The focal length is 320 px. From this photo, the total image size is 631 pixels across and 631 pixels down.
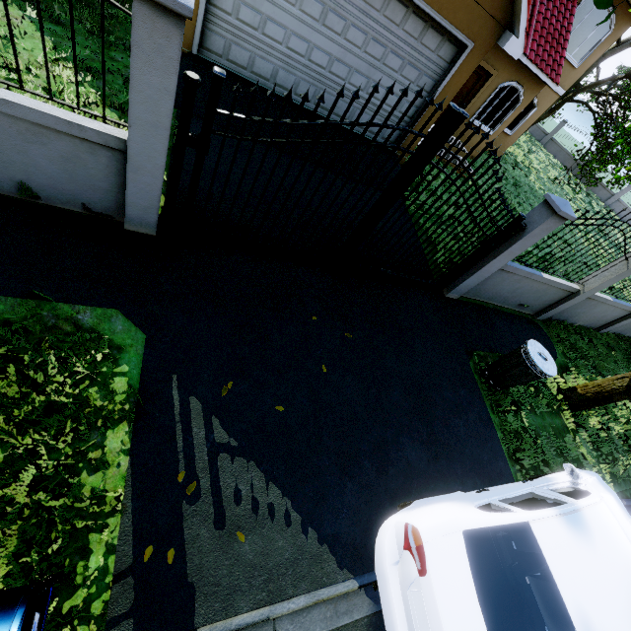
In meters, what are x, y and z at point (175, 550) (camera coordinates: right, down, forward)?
(-1.17, 1.98, 2.65)

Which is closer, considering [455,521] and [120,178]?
[455,521]

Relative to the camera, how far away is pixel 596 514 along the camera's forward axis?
3.27m

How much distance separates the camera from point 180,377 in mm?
3332

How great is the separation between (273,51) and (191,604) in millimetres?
8484

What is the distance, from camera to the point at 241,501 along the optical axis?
305 cm

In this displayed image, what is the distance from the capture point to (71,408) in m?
2.73

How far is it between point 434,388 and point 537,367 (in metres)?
1.65

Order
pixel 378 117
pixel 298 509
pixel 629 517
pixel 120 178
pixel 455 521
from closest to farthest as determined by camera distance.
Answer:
pixel 455 521 → pixel 298 509 → pixel 120 178 → pixel 629 517 → pixel 378 117

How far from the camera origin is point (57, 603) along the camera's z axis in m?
2.22

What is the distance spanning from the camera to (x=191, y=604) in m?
2.54

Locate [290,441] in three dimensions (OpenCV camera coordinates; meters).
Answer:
(-0.28, 1.41, 3.55)

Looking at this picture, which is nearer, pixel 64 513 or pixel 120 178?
pixel 64 513

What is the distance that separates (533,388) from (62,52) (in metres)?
10.3

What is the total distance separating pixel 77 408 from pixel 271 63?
23.4 feet

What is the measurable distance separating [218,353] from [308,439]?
1.44 metres

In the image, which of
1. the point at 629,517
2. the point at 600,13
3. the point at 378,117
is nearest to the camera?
the point at 629,517

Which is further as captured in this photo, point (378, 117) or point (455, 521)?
point (378, 117)

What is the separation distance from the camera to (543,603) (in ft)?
11.8

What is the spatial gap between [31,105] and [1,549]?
3574mm

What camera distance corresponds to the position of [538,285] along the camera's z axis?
7242 mm

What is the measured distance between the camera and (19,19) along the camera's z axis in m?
4.86

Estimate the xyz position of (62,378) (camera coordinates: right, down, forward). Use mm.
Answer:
(-2248, 557, 2805)
